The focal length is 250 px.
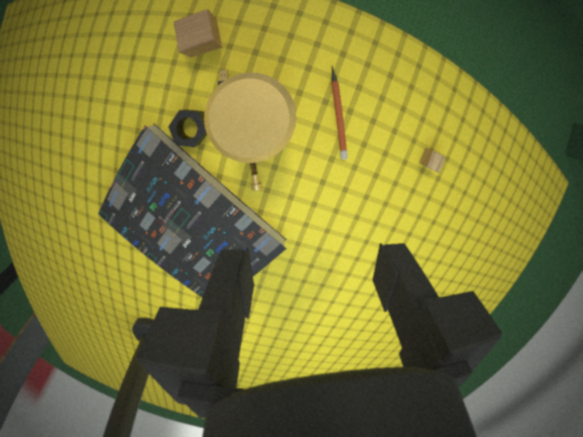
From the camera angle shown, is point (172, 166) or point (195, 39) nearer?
point (195, 39)

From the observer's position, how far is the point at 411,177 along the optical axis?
283mm

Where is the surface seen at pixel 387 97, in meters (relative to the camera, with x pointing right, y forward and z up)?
(0.108, 0.241, 0.135)

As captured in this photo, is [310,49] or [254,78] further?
[310,49]

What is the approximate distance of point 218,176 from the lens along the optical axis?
0.276 meters

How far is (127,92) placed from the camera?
0.732 feet

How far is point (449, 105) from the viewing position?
0.790ft

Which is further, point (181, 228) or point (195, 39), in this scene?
point (181, 228)

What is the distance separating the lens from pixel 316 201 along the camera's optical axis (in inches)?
11.60

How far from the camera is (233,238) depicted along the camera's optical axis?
0.288m

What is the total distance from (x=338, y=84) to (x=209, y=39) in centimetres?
13.6

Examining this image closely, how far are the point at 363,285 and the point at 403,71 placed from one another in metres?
0.299

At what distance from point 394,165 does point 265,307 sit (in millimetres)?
279

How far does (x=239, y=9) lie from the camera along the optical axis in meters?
0.193

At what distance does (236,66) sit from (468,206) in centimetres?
36.1

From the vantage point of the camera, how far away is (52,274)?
346 mm

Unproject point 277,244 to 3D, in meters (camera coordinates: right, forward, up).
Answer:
(-0.017, 0.293, -0.031)
